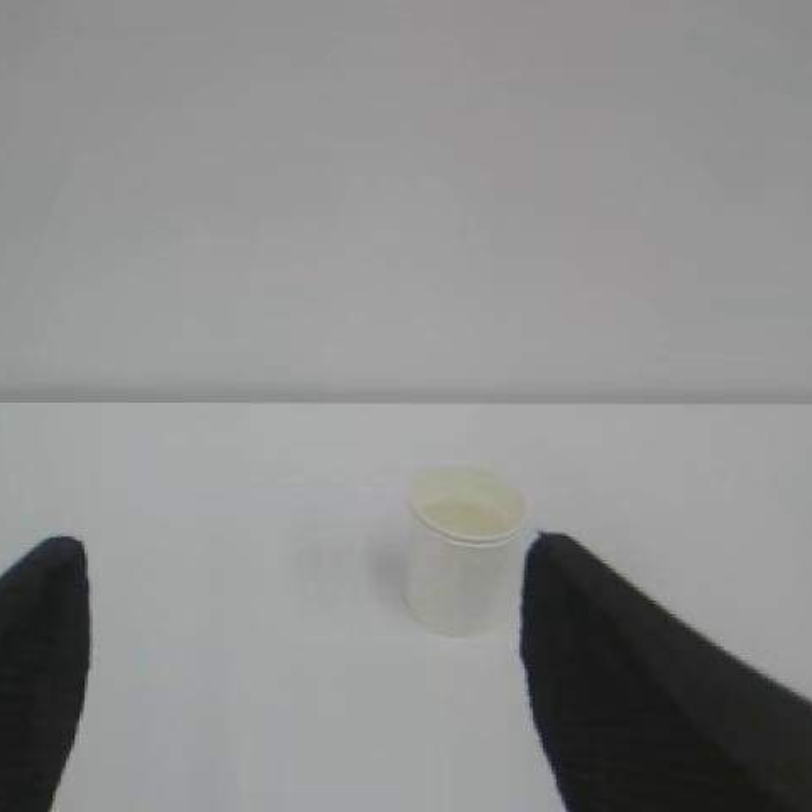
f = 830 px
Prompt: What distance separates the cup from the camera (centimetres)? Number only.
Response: 52.5

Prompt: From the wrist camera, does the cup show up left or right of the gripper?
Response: right

